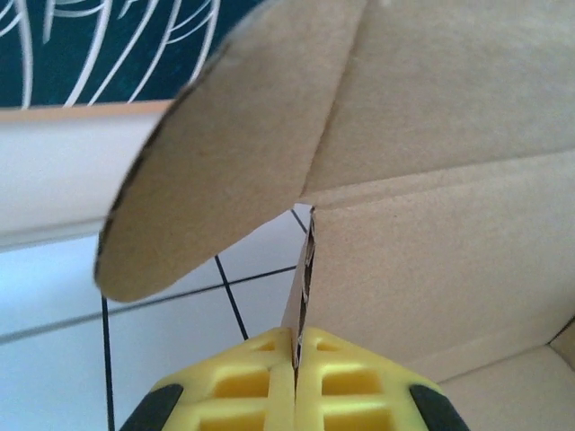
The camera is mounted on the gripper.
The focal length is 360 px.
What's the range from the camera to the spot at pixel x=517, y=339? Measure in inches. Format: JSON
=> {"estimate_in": 9.9}
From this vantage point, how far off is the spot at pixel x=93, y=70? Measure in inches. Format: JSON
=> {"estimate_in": 11.6}
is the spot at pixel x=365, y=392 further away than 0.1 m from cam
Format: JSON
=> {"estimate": false}
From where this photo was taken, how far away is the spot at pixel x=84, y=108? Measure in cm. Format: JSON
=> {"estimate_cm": 31.1}
